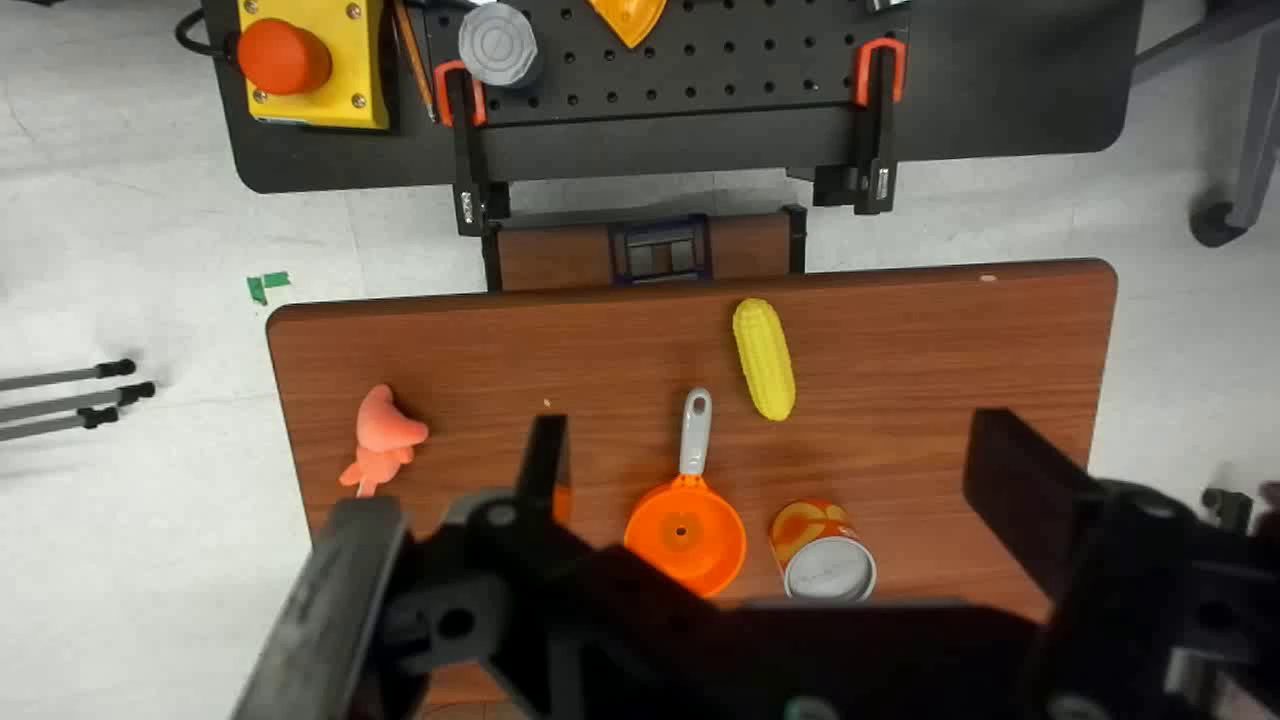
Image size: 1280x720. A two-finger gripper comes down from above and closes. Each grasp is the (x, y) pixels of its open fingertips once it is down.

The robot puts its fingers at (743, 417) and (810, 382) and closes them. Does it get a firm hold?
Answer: Yes

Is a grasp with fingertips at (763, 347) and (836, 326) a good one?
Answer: No

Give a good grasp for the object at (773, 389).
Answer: [[725, 364], [798, 346]]

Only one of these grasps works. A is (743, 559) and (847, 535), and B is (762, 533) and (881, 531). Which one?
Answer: B

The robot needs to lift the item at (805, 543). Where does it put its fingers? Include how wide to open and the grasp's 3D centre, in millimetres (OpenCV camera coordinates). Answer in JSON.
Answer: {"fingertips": [[769, 560], [864, 525]], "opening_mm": 75, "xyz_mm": [129, 134, 548]}

